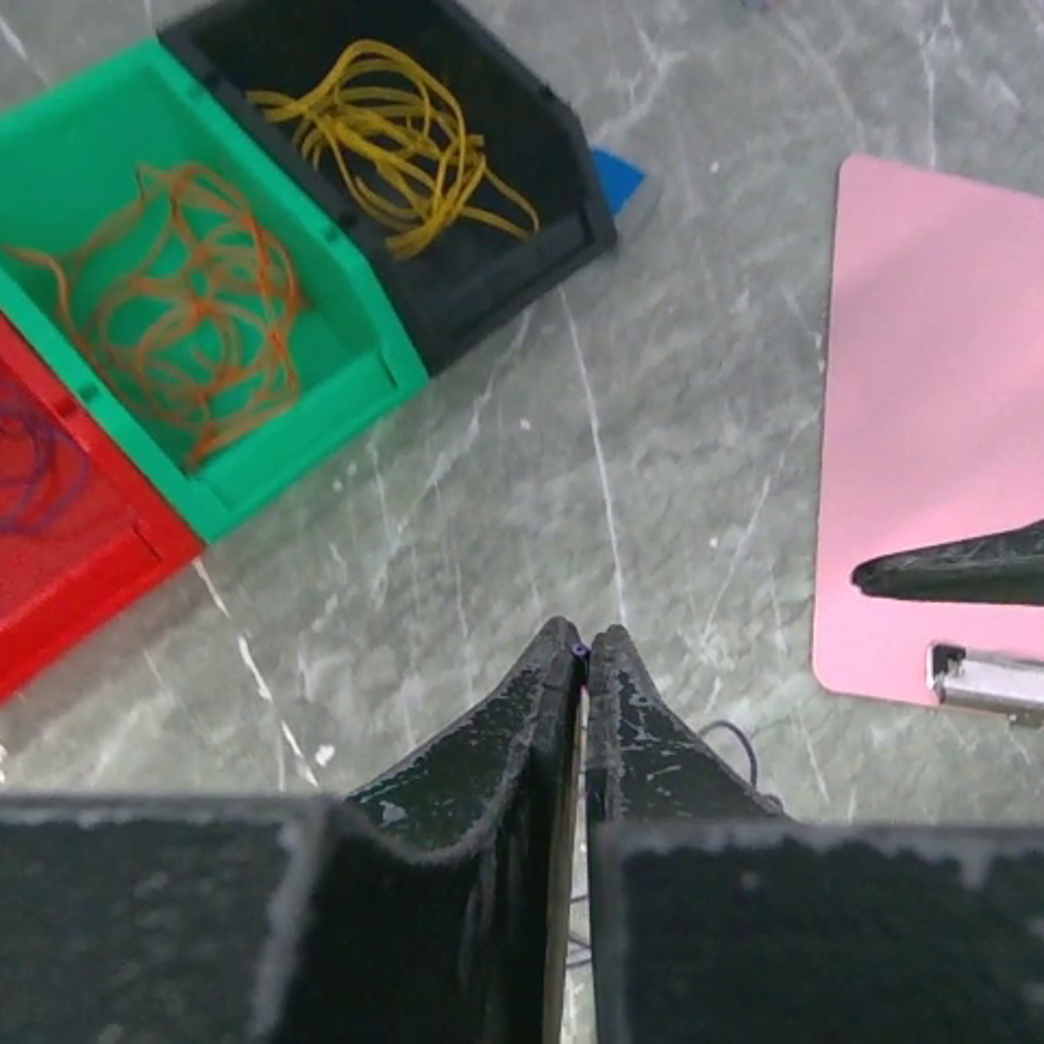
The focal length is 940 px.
<question>Would you mind estimating how wide the green box is?
Options: 6 centimetres | 3 centimetres | 12 centimetres</question>
<answer>12 centimetres</answer>
<question>How long is the green box please?
Options: 19 centimetres | 11 centimetres</question>
<answer>19 centimetres</answer>
<question>Is the green box or the pink clipboard located at (1012,414) the nearer one?
Options: the pink clipboard | the green box</question>
<answer>the green box</answer>
<question>From the camera, how far is the black bin?
Options: 84 centimetres | 11 centimetres | 43 centimetres | 22 centimetres</question>
<answer>43 centimetres</answer>
